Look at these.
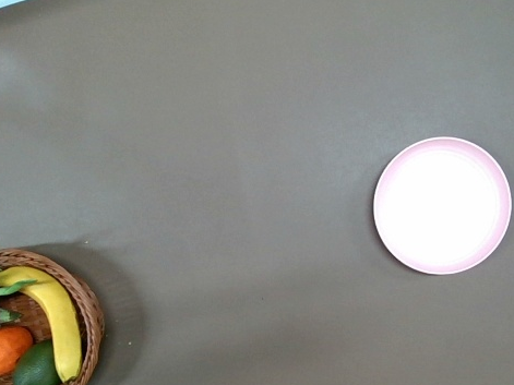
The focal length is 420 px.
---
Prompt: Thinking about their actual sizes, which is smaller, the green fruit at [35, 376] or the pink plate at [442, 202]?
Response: the green fruit

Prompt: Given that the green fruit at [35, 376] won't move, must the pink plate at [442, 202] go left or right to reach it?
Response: left

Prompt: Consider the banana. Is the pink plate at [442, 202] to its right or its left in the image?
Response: right

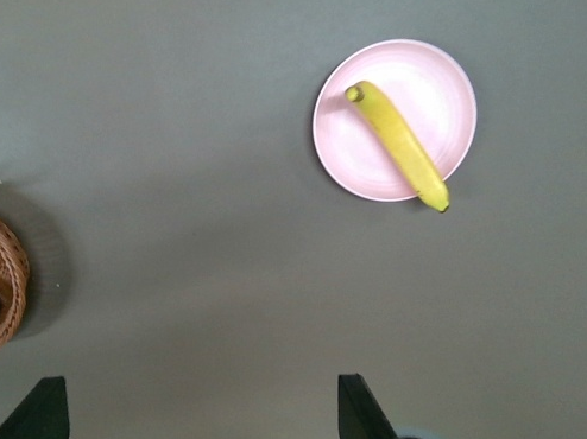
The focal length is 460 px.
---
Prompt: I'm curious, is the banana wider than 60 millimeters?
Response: nope

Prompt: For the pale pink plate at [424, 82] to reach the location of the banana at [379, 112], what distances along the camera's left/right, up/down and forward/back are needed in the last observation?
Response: 65 millimeters to the left, 44 millimeters down, 30 millimeters back

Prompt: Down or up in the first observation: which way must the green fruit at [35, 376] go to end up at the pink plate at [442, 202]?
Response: up

